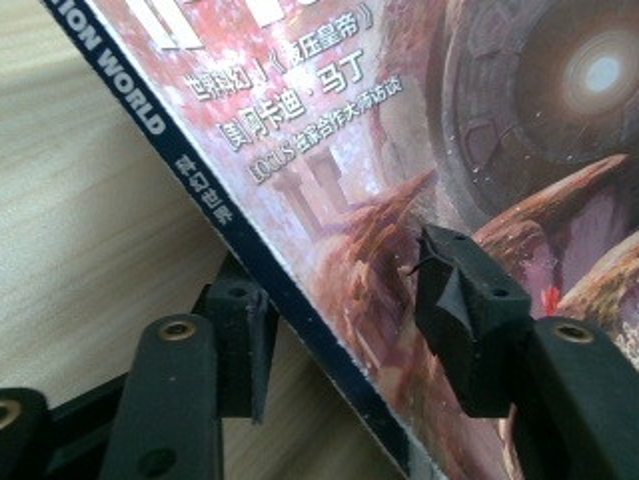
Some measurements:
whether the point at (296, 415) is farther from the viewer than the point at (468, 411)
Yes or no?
Yes
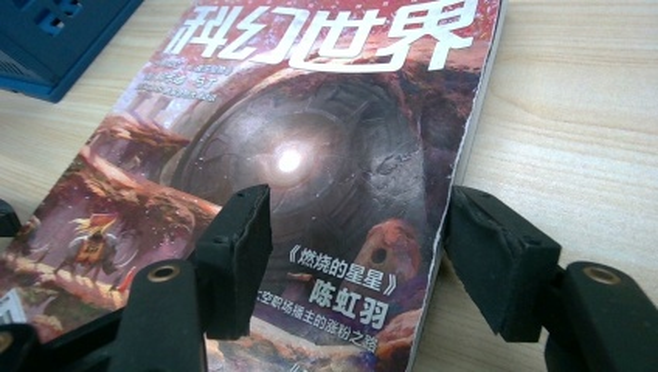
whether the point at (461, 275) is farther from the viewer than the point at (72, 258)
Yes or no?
No
